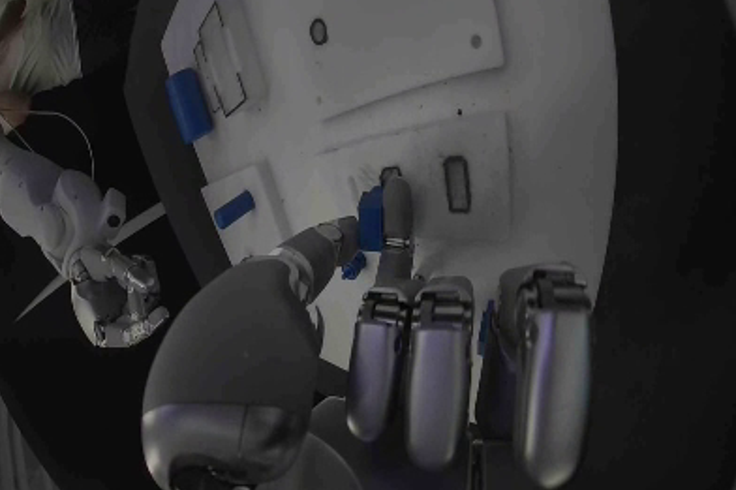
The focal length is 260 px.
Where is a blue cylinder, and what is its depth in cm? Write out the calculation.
Position in the image: (184, 94)
Edge pixels: (178, 71), (198, 138)
Size in the image = √((198 - 178)² + (138 - 71)²) = 70 px
Physical size ≈ 6.1 cm
Distance from the camera = focal length · physical size / size in the image = 260 · 6.1 / 70 = 22.7 cm
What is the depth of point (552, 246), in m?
0.102
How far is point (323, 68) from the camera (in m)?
0.131
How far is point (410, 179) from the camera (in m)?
0.132
